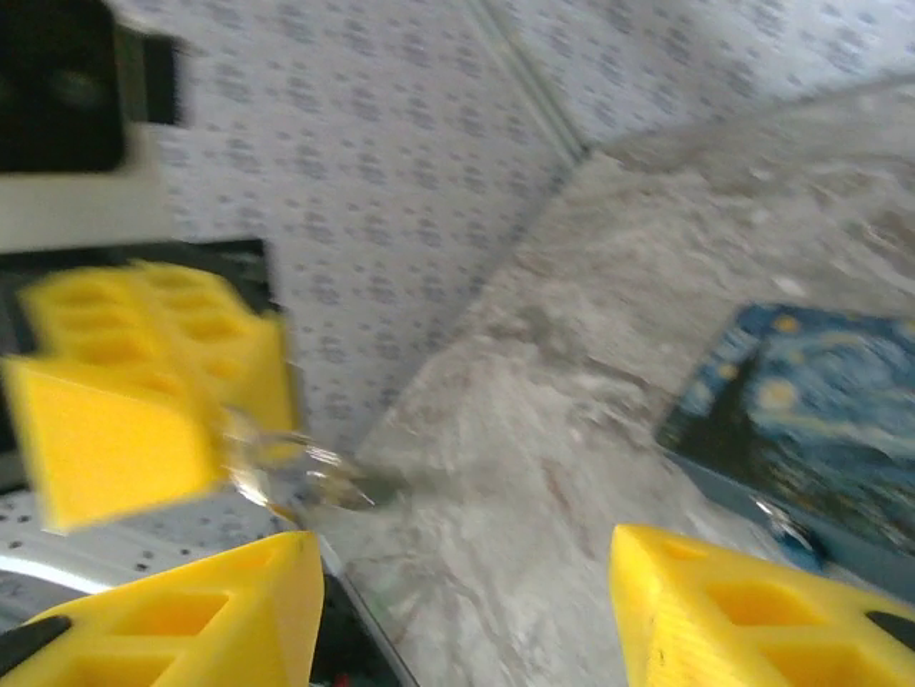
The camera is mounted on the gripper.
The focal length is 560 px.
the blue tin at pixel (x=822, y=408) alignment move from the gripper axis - right 204 mm and down 93 mm
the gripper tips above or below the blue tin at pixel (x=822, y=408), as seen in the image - below
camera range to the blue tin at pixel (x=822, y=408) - 310 mm
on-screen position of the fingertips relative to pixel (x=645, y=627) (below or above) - above
